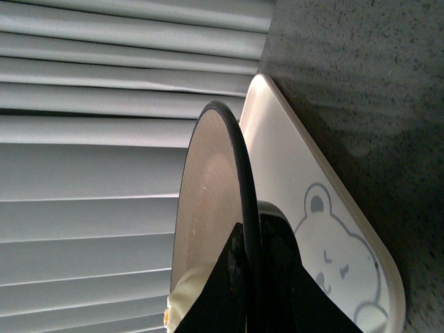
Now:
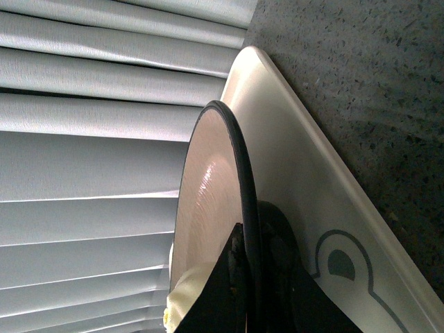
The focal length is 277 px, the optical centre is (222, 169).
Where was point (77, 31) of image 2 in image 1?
[142, 72]
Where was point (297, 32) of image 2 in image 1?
[289, 63]
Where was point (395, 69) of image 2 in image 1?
[337, 83]
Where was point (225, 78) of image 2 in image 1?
[245, 97]
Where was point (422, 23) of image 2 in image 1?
[346, 58]
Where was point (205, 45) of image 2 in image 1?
[228, 74]
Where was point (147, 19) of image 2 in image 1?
[188, 60]
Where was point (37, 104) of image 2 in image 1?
[111, 123]
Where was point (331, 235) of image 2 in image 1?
[311, 190]
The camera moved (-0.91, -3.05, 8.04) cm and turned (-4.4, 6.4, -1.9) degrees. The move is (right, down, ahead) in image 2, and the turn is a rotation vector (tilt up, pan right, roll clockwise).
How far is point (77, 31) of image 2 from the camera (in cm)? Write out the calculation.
In image 1: (142, 72)
Lens distortion: small
With the camera's turn undone = (142, 72) rotated by (4.4, -6.4, 1.9) degrees = (108, 40)
Disparity in x = 108 - 77 = 31 px
Pixels from centre = 108 - 222 = -114 px
Depth = (focal length * move right - pixels from centre * move ahead) / disparity = (277 * (-0.91) - (-114) * 8.04) / 31 = (-252.07 - (-916.56)) / 31 = 664.49 / 31 = 21.4 cm
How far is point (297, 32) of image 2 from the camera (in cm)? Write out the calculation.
In image 1: (289, 63)
Lens distortion: small
With the camera's turn undone = (289, 63) rotated by (4.4, -6.4, 1.9) degrees = (262, 42)
Disparity in x = 262 - 297 = -35 px
Pixels from centre = 262 - 222 = 40 px
Depth = (focal length * move right - pixels from centre * move ahead) / disparity = (277 * (-0.91) - 40 * 8.04) / (-35) = (-252.07 - 321.6) / (-35) = -573.67 / (-35) = 16.4 cm
